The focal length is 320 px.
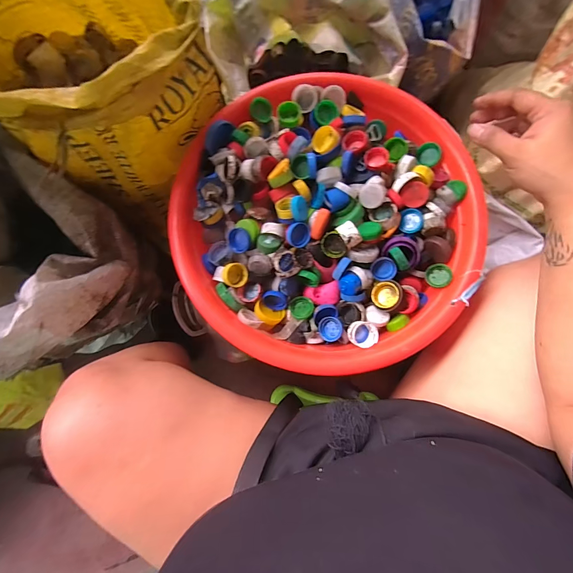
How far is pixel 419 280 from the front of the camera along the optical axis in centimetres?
42.8

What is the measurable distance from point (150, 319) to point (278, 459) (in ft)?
1.65

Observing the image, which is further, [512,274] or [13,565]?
[13,565]

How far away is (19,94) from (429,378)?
0.54 metres

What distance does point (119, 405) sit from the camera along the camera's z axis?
30.8cm

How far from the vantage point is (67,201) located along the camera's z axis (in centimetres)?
43.3

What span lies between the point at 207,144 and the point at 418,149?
0.28m

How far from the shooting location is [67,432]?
0.961 ft

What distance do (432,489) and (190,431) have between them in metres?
0.23

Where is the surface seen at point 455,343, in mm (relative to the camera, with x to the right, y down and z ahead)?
(221, 74, 417)

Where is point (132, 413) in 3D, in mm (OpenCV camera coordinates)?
(-149, 123, 309)

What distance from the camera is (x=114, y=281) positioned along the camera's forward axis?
0.46m

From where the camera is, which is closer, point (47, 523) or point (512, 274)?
point (512, 274)

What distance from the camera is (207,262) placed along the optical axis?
42.3 centimetres

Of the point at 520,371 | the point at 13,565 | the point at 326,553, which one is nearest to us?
the point at 326,553

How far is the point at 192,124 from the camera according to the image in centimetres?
44.3

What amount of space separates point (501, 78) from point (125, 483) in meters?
0.90

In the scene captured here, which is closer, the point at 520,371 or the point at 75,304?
the point at 520,371

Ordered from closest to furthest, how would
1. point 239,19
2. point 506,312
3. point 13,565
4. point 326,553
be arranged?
point 326,553
point 506,312
point 239,19
point 13,565

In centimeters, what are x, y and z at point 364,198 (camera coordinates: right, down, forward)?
(9.9, -11.2, 41.0)

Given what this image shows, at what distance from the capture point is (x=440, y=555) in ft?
0.55

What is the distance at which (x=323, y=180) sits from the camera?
404mm

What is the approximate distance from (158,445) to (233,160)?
1.075ft
